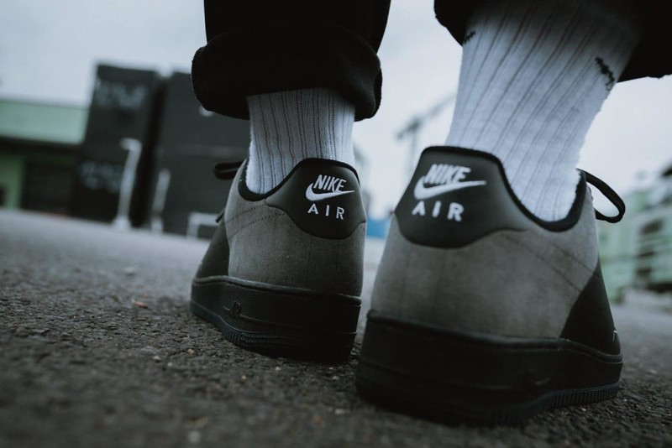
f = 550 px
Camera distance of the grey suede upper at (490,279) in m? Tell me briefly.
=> Measured from the camera, the grey suede upper at (490,279) is 0.22 m away.
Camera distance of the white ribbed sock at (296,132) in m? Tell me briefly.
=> Measured from the camera, the white ribbed sock at (296,132) is 0.31 m away.
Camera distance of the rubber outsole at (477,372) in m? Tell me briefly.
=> Measured from the camera, the rubber outsole at (477,372) is 0.21 m away.
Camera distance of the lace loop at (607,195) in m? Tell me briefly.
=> Measured from the camera, the lace loop at (607,195) is 0.30 m away.
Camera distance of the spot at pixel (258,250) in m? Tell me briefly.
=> Measured from the camera, the spot at pixel (258,250) is 0.29 m away.
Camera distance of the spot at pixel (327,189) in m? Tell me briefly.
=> Measured from the camera, the spot at pixel (327,189) is 0.29 m away.
